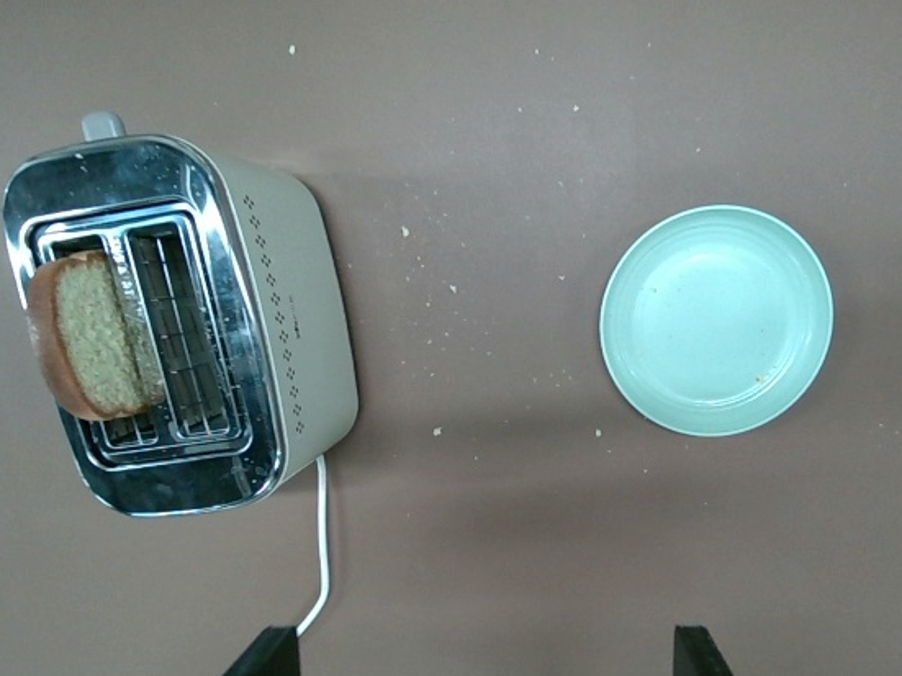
Q1. Is the toaster inside a full-height crop that spans from the image's right edge to the gripper?
a. yes
b. no
A1. b

Q2. From the camera's view, to which side is the toaster displaced from the gripper, right or left?
a. left
b. right
A2. a

